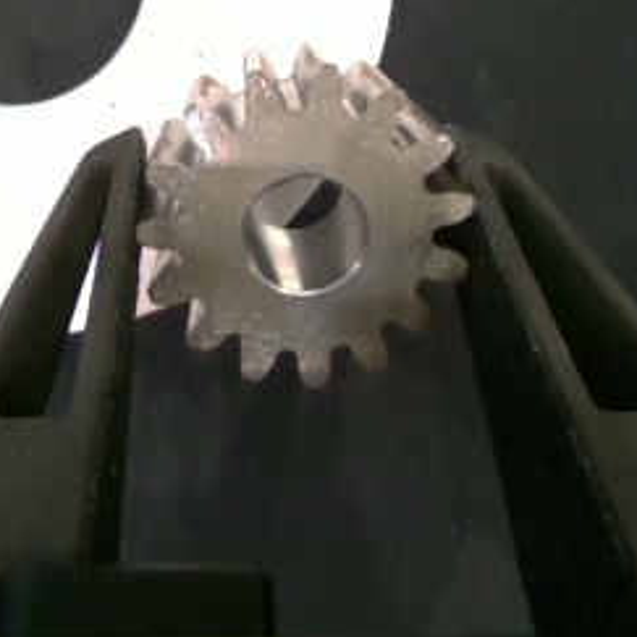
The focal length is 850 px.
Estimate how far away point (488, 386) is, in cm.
9.8
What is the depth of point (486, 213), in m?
0.099
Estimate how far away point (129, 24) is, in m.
0.157
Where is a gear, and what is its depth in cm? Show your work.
Position in the image: (318, 271)
Opposite edges: (171, 120), (429, 318)
Size in pixels = √((429 - 171)² + (318 - 120)²) = 325 px
Actual size ≈ 4.2 cm
Distance from the camera = focal length · actual size / size in pixels = 850 · 4.2 / 325 = 11.0 cm
